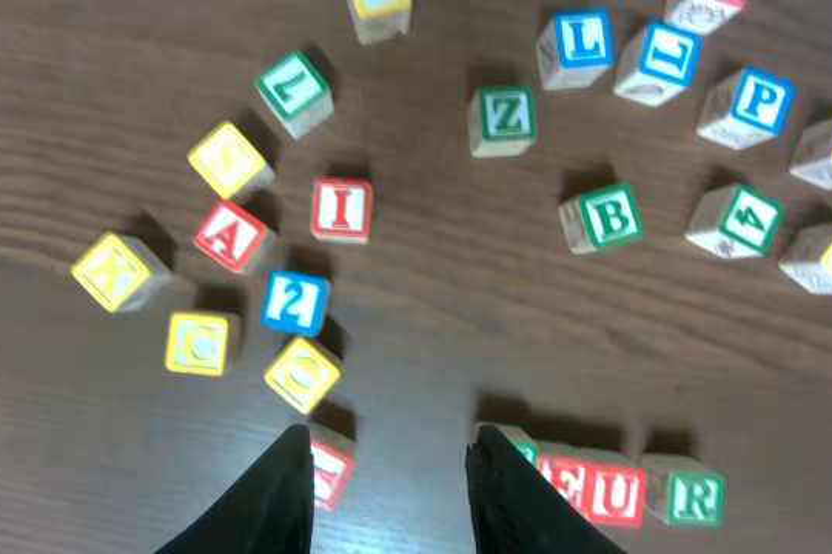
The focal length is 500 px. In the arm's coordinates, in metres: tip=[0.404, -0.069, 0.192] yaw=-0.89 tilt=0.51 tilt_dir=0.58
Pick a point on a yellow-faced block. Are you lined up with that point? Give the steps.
Yellow-faced block: pixel (302, 371)
Spot straight below the gripper: (365, 353)
Offset right in the picture ~ -0.033 m
Offset up in the picture ~ -0.006 m
Picture right, in the arm's axes = (cos(yaw), sin(yaw)) = (cos(-0.89), sin(-0.89)) = (0.629, -0.777)
Picture up, in the arm's axes = (-sin(yaw), cos(yaw)) = (0.777, 0.629)
Move = offset right * picture right + offset up * picture up = -0.033 * (0.629, -0.777) + (-0.006) * (0.777, 0.629) = (-0.025, 0.022) m
Goal = tip + move = (0.404, -0.069) + (-0.025, 0.022) = (0.379, -0.047) m
Length of the move = sqrt((-0.025)**2 + 0.022**2) = 0.033 m
Lined up (within 0.02 m)? 0.033 >= 0.02, so no
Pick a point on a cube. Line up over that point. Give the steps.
Cube: pixel (122, 274)
Spot straight below the gripper: (365, 353)
Offset right in the picture ~ -0.127 m
Offset up in the picture ~ 0.044 m
Picture right, in the arm's axes = (cos(yaw), sin(yaw)) = (cos(-0.89), sin(-0.89)) = (0.629, -0.777)
Picture up, in the arm's axes = (-sin(yaw), cos(yaw)) = (0.777, 0.629)
Move = offset right * picture right + offset up * picture up = -0.127 * (0.629, -0.777) + 0.044 * (0.777, 0.629) = (-0.046, 0.126) m
Goal = tip + move = (0.404, -0.069) + (-0.046, 0.126) = (0.358, 0.057) m
Length of the move = sqrt((-0.046)**2 + 0.126**2) = 0.134 m
Lined up before moving (within 0.02 m)? 0.134 >= 0.02, so no
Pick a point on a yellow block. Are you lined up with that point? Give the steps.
Yellow block: pixel (227, 162)
Spot straight below the gripper: (365, 353)
Offset right in the picture ~ -0.073 m
Offset up in the picture ~ 0.103 m
Picture right, in the arm's axes = (cos(yaw), sin(yaw)) = (cos(-0.89), sin(-0.89)) = (0.629, -0.777)
Picture up, in the arm's axes = (-sin(yaw), cos(yaw)) = (0.777, 0.629)
Move = offset right * picture right + offset up * picture up = -0.073 * (0.629, -0.777) + 0.103 * (0.777, 0.629) = (0.034, 0.122) m
Goal = tip + move = (0.404, -0.069) + (0.034, 0.122) = (0.438, 0.053) m
Length of the move = sqrt(0.034**2 + 0.122**2) = 0.127 m
Lined up (within 0.02 m)? 0.127 >= 0.02, so no
